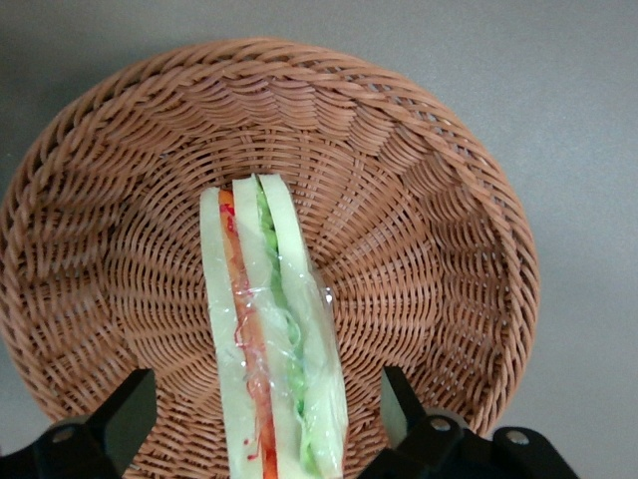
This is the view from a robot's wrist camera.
The sandwich at <267, 339> sideways from the fingers: how far (cm)?
Answer:
1.1 cm to the left
Looking at the wrist feed, should the fingers be moved up or down to point at the sandwich at <267, 339>?
Answer:
up
Along the approach axis only, how far from the fingertips to the sandwich at <267, 339> (cm)?
Answer:
0.6 cm
